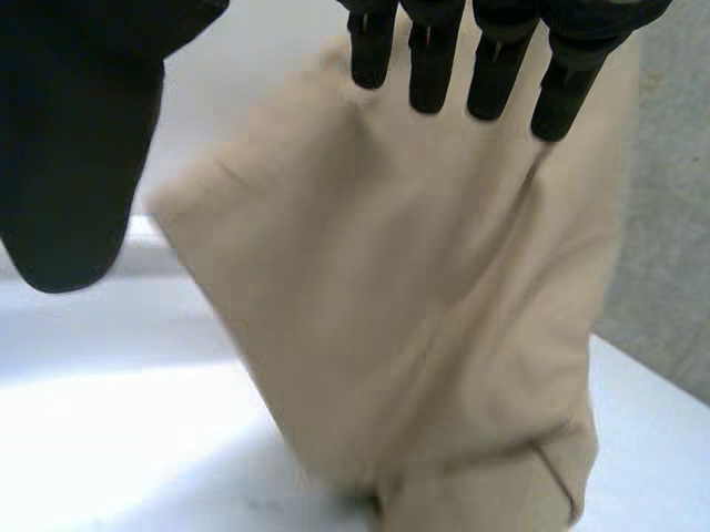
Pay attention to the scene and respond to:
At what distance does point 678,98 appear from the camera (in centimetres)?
65.7

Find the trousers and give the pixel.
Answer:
(422, 311)

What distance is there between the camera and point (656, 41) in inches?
26.66

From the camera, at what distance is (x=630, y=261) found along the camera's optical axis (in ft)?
2.36

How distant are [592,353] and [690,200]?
10.62 inches

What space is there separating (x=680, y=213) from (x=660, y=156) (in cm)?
9.5

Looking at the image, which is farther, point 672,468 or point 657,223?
point 657,223

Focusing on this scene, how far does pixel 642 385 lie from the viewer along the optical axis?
623 millimetres

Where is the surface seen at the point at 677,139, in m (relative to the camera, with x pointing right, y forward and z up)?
(0.498, 0.660, 0.188)

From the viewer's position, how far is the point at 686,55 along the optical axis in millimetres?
645

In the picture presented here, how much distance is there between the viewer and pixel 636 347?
0.72 meters

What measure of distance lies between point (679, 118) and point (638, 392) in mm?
417

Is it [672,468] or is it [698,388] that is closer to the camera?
[672,468]

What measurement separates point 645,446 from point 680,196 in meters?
0.38

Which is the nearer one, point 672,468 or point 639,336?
point 672,468

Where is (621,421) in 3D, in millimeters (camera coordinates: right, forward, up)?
(345, 552, -204)

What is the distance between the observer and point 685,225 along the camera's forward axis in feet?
2.14

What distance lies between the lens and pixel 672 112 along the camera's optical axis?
66.3 cm
